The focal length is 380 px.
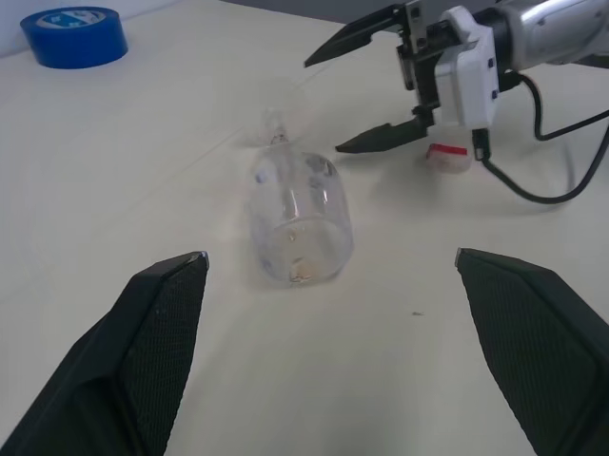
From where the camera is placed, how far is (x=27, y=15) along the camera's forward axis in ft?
1.681

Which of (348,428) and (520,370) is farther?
(348,428)

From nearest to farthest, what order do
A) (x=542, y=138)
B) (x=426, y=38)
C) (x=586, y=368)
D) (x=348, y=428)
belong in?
(x=586, y=368)
(x=348, y=428)
(x=426, y=38)
(x=542, y=138)

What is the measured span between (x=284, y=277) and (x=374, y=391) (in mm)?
86

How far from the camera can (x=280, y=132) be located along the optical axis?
13.59 inches

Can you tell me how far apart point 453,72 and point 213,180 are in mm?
193

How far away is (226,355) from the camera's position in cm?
20.0

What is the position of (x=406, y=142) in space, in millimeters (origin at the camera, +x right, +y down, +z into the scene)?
(82, -71, 301)

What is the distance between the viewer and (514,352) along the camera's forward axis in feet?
0.250

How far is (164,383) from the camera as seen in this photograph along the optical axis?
0.233ft

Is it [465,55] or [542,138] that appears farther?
[542,138]

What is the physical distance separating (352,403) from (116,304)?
14.6 centimetres

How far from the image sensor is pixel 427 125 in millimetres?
288

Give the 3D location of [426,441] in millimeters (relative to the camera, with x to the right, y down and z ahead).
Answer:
(56, 96, 168)

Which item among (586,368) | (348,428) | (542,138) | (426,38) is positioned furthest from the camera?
(542,138)

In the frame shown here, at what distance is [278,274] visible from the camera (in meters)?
0.240

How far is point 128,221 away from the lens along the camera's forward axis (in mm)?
271

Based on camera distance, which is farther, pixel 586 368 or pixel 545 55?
pixel 545 55

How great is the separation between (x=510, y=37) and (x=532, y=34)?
0.013 m

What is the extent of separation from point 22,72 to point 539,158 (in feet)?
1.942

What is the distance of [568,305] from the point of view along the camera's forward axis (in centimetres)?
6.7

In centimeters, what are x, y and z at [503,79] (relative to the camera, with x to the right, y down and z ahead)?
(14.6, -11.1, 27.1)

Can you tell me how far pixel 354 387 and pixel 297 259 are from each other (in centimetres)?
8.7
